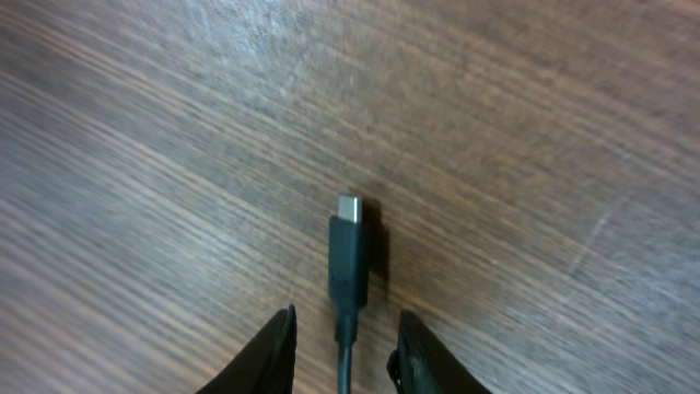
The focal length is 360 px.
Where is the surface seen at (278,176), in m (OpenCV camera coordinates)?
(-0.019, -0.005, 0.100)

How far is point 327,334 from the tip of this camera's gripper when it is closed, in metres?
0.016

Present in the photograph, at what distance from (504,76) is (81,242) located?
0.476ft

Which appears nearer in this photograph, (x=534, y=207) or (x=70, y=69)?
(x=534, y=207)

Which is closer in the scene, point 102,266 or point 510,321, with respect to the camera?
point 510,321

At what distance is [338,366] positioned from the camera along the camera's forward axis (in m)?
0.102

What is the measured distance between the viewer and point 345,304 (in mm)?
94

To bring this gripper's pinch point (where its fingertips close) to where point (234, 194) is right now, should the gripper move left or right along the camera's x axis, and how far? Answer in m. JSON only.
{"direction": "left", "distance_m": 0.033}

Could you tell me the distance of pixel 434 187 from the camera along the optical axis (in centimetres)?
9.0

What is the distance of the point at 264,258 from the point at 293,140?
1.46 inches

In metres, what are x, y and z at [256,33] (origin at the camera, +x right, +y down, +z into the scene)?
(-0.024, -0.043, 0.093)

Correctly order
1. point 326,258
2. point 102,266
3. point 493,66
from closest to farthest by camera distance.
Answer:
point 493,66, point 326,258, point 102,266

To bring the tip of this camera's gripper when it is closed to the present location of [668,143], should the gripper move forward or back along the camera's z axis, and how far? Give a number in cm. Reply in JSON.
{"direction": "back", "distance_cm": 1.9}

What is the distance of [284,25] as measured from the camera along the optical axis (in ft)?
0.298

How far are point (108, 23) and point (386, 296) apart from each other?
0.114 m

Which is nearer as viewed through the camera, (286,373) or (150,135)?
(286,373)

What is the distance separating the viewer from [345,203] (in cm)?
9.0

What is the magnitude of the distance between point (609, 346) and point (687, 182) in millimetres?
43

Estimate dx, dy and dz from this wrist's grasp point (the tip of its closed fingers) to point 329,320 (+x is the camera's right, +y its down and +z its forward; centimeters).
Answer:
(-0.5, 0.2, 1.1)

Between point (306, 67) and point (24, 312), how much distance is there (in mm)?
152

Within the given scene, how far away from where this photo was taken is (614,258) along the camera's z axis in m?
0.083

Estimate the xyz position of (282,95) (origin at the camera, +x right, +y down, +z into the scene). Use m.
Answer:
(-0.017, -0.027, 0.095)

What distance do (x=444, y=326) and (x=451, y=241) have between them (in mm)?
25

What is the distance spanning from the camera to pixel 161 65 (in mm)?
102

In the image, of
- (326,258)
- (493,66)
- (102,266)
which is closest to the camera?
(493,66)

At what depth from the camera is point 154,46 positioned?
0.333ft

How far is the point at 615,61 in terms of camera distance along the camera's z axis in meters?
0.075
